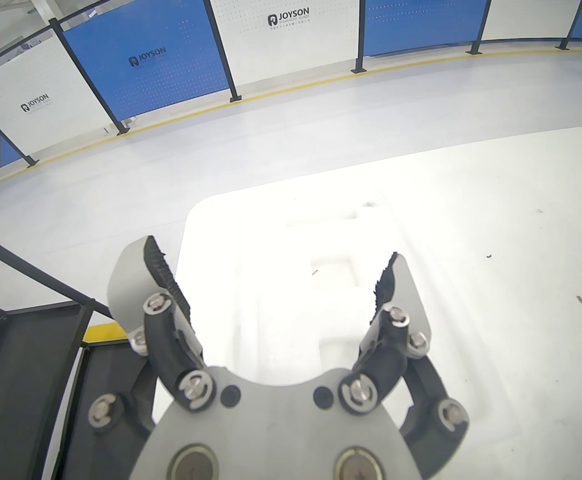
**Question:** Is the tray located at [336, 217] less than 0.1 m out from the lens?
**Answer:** No.

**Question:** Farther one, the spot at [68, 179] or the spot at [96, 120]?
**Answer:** The spot at [96, 120].

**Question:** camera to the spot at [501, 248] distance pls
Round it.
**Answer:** 0.25 m.

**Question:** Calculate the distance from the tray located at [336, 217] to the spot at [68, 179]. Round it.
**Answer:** 2.97 m.

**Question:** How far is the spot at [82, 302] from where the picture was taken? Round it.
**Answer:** 0.55 m.

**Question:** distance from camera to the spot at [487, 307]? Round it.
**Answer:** 0.22 m.

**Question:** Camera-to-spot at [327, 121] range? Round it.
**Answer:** 1.78 m.

